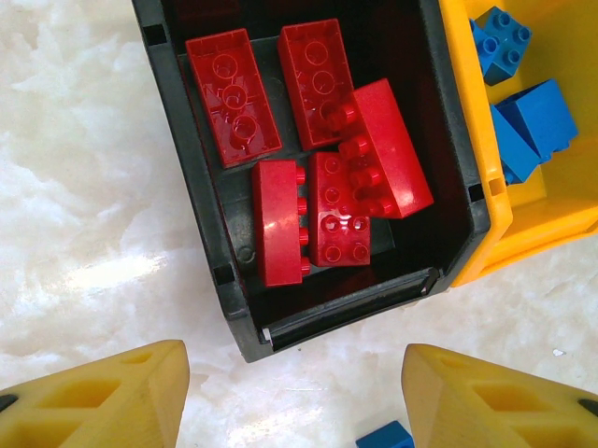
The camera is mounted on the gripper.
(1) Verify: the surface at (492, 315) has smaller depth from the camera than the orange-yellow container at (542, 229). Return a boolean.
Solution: False
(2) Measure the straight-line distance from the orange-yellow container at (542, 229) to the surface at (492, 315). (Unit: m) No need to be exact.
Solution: Around 0.08 metres
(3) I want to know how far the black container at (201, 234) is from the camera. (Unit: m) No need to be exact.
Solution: Around 0.13 metres
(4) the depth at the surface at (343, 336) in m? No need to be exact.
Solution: Around 0.23 metres
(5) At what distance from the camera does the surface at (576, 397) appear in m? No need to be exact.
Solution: Around 0.06 metres
